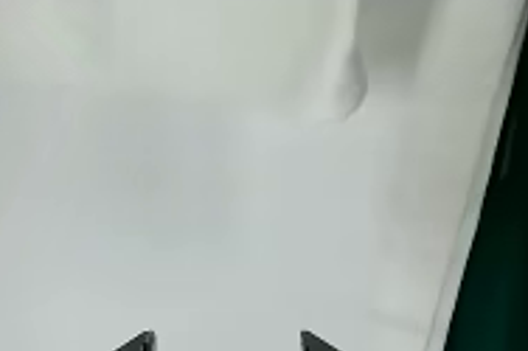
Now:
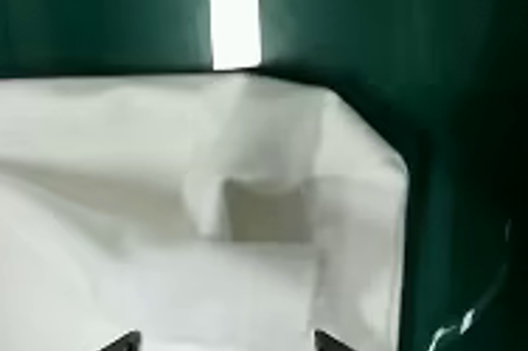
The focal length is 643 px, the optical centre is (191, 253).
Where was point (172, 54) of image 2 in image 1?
out of view
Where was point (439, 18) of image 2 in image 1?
out of view
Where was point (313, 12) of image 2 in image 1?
out of view
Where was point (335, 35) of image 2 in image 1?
out of view
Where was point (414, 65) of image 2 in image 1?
out of view
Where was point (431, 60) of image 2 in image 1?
out of view
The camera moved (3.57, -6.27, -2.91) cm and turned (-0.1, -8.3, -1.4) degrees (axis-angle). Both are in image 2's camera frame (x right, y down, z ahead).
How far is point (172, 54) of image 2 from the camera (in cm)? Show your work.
Same point in image 1: out of view, so can't triangulate
Depth by eye ≈ 27.4 cm
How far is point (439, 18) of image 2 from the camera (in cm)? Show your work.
Same point in image 1: out of view, so can't triangulate
Depth by eye ≈ 22.9 cm
